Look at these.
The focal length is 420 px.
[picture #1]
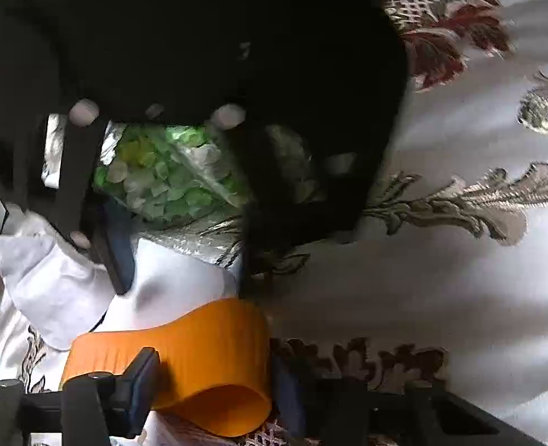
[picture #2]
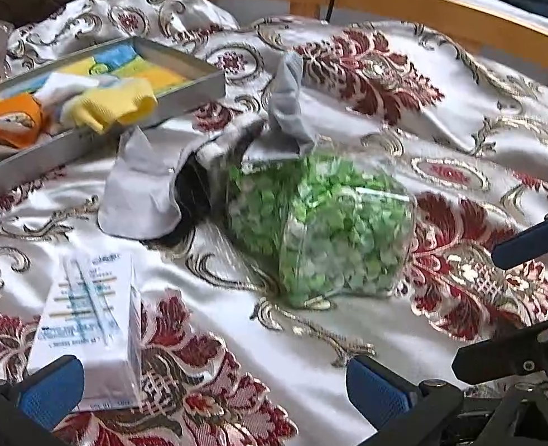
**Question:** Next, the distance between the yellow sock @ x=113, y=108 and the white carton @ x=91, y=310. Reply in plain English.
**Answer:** That's roughly 23.6 centimeters.

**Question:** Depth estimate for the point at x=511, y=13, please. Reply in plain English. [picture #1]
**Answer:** It's roughly 18.6 centimeters from the lens.

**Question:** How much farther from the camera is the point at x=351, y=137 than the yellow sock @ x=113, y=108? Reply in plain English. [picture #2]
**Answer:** 8.0 centimeters farther.

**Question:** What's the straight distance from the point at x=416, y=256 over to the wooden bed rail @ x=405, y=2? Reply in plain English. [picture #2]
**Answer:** That's roughly 42.6 centimeters.

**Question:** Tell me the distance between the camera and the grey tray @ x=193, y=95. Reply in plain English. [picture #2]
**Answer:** Approximately 46.5 centimeters.

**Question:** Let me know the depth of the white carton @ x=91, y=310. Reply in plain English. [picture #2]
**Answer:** That's 20.4 centimeters.

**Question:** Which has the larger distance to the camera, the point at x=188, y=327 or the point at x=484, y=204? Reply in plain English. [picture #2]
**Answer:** Probably the point at x=484, y=204.

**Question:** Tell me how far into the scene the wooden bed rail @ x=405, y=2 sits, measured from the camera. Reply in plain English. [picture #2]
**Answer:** Close to 54.2 centimeters.

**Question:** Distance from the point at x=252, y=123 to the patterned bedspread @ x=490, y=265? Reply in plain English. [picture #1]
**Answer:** 9.7 centimeters

